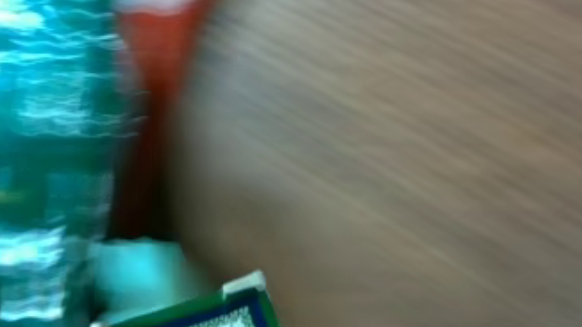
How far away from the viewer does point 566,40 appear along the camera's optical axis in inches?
4.99

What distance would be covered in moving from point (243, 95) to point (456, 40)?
52 mm

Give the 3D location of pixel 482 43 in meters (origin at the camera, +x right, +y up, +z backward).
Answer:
(0.041, 0.026, -0.132)

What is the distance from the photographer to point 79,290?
143 millimetres

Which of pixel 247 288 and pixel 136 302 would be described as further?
pixel 136 302

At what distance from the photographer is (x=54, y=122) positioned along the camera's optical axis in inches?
5.71

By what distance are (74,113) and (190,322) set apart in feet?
0.298

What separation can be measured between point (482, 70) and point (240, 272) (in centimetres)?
8.0

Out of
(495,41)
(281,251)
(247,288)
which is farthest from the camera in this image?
(281,251)

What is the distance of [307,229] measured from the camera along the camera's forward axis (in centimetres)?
15.2

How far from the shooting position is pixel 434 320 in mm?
146

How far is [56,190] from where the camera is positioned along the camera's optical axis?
0.145 metres

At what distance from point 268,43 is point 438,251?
2.57 inches

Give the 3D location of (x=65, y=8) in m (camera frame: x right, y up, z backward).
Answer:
(-0.056, 0.039, -0.140)

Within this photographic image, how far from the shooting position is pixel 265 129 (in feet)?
0.492

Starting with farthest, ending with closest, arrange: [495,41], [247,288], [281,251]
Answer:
[281,251] > [495,41] > [247,288]

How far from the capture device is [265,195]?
0.153 meters

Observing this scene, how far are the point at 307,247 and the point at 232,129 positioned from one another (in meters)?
0.037

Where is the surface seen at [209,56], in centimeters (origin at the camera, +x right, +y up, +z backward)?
(-2.1, 2.8, -15.1)

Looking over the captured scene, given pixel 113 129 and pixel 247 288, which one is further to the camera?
pixel 113 129

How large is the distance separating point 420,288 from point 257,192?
47 millimetres

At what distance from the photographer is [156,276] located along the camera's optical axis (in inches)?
5.42
